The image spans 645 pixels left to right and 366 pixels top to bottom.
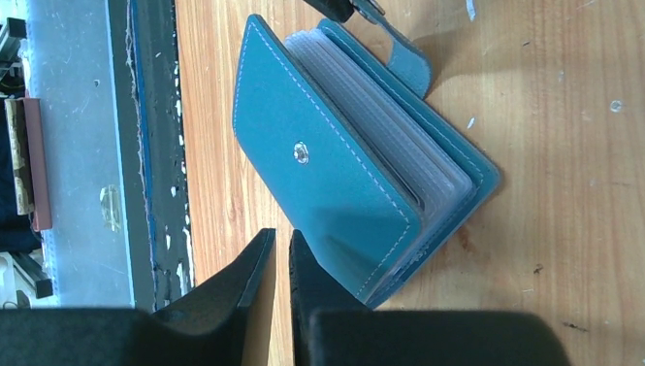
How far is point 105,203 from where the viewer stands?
1.386 feet

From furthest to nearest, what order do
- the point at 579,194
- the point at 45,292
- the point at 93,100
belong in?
the point at 45,292, the point at 93,100, the point at 579,194

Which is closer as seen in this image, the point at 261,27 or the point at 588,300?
the point at 588,300

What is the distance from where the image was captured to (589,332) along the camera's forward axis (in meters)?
0.126

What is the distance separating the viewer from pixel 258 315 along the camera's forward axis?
0.108m

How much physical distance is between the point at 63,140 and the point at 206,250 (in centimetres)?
37.1

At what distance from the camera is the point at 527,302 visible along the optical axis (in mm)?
137

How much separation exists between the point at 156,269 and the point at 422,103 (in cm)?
28.1

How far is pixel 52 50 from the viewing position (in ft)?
1.717

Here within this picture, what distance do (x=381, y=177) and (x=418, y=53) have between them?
5.2cm

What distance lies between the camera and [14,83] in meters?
0.867

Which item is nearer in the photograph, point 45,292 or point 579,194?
point 579,194

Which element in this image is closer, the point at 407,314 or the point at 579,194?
the point at 407,314

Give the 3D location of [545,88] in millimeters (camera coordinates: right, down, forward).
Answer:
(66, -28, 128)

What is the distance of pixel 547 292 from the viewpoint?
0.436 feet

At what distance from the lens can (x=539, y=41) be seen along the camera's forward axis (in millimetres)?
128

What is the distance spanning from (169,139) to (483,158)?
0.243m

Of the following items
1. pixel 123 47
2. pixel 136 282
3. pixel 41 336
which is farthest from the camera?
pixel 136 282

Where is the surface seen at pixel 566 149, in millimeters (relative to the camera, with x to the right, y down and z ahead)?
(71, -10, 125)

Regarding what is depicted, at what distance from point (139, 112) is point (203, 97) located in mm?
100

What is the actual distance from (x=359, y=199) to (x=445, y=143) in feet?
0.129

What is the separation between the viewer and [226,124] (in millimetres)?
253

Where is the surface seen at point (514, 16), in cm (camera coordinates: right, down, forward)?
(5.9, -5.1, 13.2)
